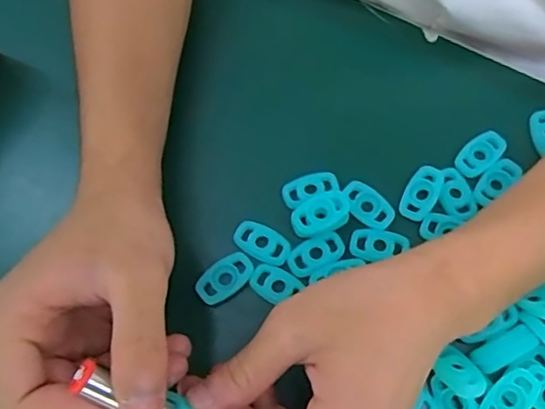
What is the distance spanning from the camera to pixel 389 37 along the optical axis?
1.191ft

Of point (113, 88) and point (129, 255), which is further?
point (113, 88)

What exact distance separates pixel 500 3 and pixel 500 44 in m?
0.039

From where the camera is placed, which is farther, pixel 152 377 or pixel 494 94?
pixel 494 94

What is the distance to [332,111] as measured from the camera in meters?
0.363

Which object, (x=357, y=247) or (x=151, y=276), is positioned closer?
(x=151, y=276)

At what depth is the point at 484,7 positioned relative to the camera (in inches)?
12.71

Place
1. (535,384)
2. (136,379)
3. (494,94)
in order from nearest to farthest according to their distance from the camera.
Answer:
1. (136,379)
2. (535,384)
3. (494,94)

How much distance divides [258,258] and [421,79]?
0.159 metres

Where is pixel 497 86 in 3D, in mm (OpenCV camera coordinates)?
(140, -73, 344)

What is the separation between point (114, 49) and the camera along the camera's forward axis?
0.303 m

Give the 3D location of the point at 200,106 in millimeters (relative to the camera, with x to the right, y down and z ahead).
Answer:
(-44, -60, 346)

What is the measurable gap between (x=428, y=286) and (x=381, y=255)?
7.0cm

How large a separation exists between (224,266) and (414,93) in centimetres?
16.5

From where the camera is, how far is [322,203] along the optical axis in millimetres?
310

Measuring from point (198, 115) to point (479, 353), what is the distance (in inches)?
8.16

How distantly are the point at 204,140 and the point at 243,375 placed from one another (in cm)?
15.5

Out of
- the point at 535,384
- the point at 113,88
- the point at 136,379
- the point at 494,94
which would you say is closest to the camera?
the point at 136,379

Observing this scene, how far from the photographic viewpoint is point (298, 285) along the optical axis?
302 mm

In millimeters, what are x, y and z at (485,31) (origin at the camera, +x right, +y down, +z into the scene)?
(131, -107, 342)

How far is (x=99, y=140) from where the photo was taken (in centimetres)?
28.6

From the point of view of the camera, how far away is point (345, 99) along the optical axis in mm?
363

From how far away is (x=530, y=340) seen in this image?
0.274 meters
